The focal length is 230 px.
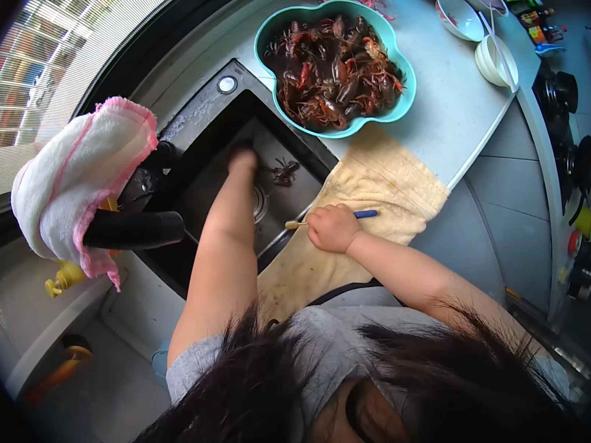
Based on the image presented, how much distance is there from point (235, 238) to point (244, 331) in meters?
0.198

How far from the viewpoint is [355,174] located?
40.9 centimetres

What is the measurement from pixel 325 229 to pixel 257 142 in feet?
1.129

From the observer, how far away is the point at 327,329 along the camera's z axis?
0.232 metres

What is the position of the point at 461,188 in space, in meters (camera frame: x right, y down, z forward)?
(1.157, -0.221, 1.285)

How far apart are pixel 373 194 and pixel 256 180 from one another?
326 mm

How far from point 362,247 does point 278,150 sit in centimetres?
35.7

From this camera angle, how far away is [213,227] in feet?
1.070

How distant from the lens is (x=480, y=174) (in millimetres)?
1120

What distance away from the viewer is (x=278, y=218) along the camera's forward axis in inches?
29.45

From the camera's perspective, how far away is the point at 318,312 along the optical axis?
0.258m

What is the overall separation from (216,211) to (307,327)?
0.736 feet

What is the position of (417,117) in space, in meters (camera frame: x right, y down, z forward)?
(0.252, -0.215, 0.391)

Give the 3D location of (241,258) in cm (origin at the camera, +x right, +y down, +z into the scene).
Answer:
(-7.5, 5.1, 31.1)

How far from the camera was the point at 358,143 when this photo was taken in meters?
0.396

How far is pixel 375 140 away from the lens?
0.396 metres

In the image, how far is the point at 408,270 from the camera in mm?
291

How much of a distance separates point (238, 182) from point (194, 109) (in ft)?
0.562
